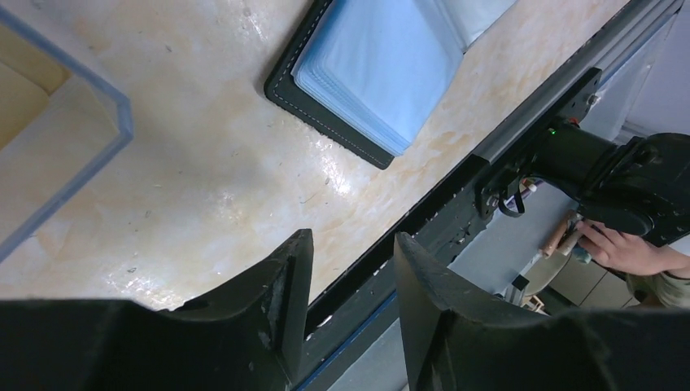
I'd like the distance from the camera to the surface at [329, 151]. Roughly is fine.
About 19 centimetres.
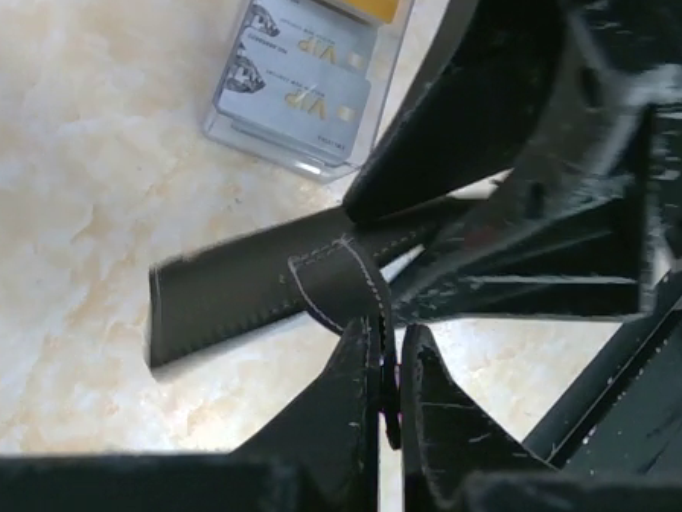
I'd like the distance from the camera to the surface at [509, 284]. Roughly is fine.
About 17 centimetres.
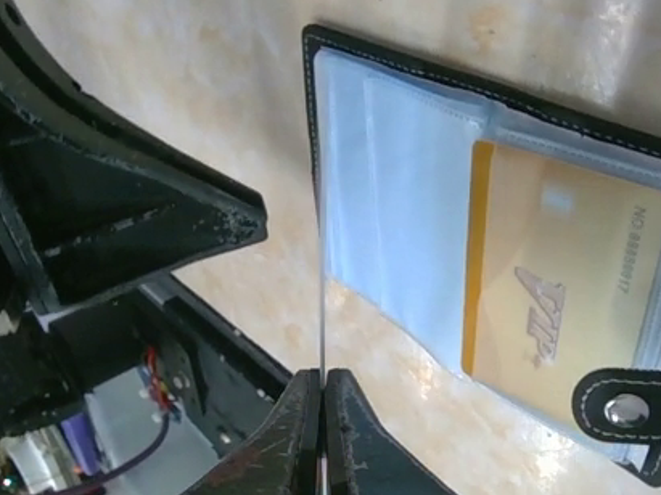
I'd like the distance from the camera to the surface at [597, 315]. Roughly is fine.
About 18 centimetres.
